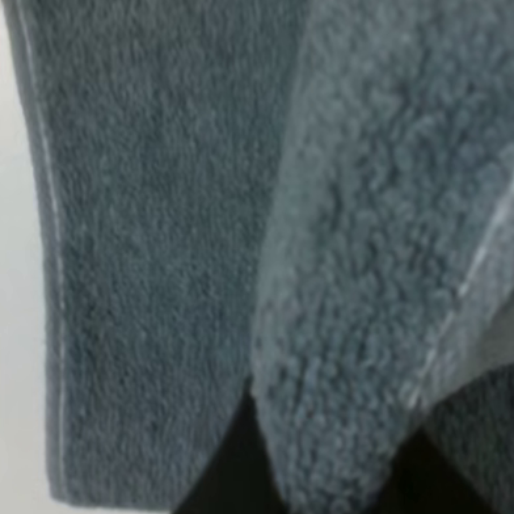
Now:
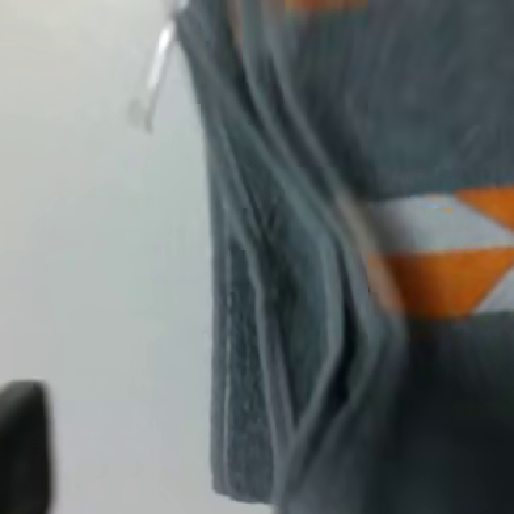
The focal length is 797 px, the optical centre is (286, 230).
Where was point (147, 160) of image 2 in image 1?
out of view
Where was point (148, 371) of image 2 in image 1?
out of view
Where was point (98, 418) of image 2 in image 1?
out of view
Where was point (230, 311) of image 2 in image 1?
[65, 314]
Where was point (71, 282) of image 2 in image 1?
out of view
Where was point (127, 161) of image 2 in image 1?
out of view
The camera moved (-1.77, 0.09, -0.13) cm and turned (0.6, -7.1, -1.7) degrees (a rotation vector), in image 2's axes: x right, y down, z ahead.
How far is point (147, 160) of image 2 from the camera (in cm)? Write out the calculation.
Same point in image 1: out of view, so can't triangulate
Depth by eye ≈ 23.0 cm
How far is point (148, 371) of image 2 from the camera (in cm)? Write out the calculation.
Same point in image 1: out of view, so can't triangulate
Depth by eye ≈ 24.4 cm
